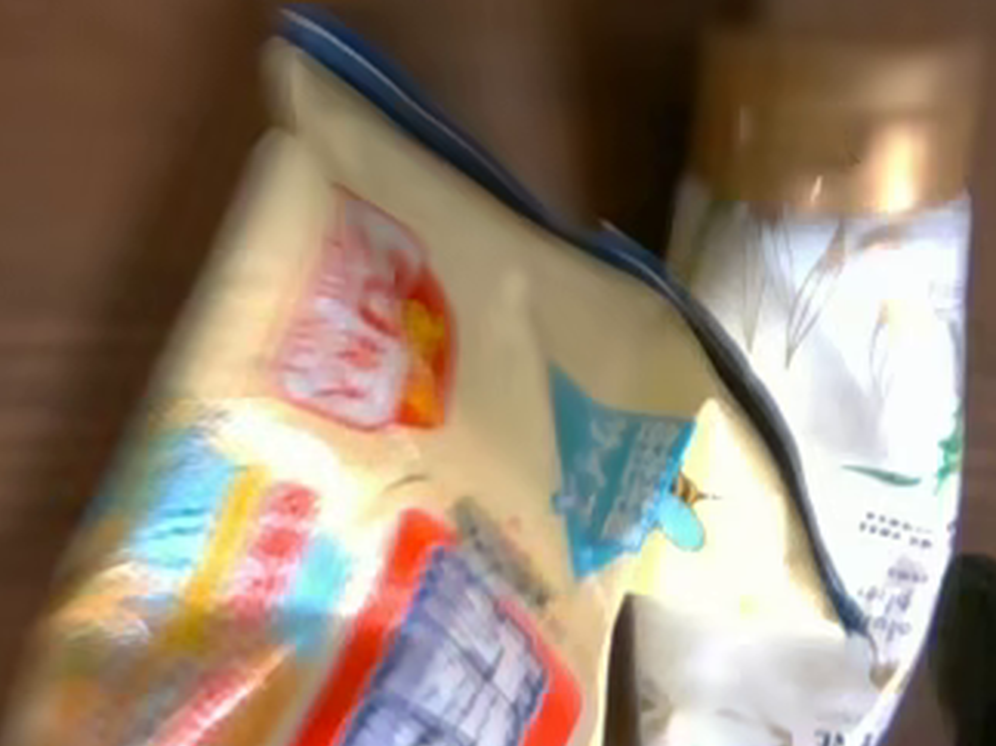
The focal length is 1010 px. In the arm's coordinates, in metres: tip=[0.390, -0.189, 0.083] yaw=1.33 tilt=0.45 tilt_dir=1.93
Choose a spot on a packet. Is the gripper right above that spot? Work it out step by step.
Packet: pixel (448, 374)
Spot straight below the gripper: (290, 410)
Gap right in the image ≈ 0.024 m
Gap up in the image ≈ 0.004 m
Image right, in the arm's axes = (cos(yaw), sin(yaw)) = (cos(1.33), sin(1.33)) = (0.238, 0.971)
Image up, in the arm's axes = (-sin(yaw), cos(yaw)) = (-0.971, 0.238)
Move = gap right * image right + gap up * image up = 0.024 * (0.238, 0.971) + 0.004 * (-0.971, 0.238) = (0.002, 0.024) m
Target = tip + move = (0.390, -0.189) + (0.002, 0.024) = (0.392, -0.165) m
Length of the move = sqrt(0.002^2 + 0.024^2) = 0.024 m
Lined up (within 0.02 m)? 0.024 >= 0.02, so no
